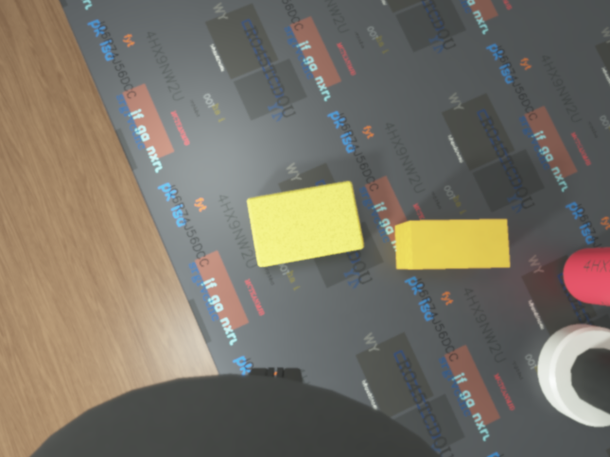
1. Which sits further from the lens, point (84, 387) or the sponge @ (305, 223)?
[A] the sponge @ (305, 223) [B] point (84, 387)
[B] point (84, 387)
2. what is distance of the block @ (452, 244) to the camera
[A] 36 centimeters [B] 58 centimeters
[A] 36 centimeters
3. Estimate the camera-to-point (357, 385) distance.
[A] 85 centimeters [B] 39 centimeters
[B] 39 centimeters
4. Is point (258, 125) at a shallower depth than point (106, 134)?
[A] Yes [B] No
[A] Yes
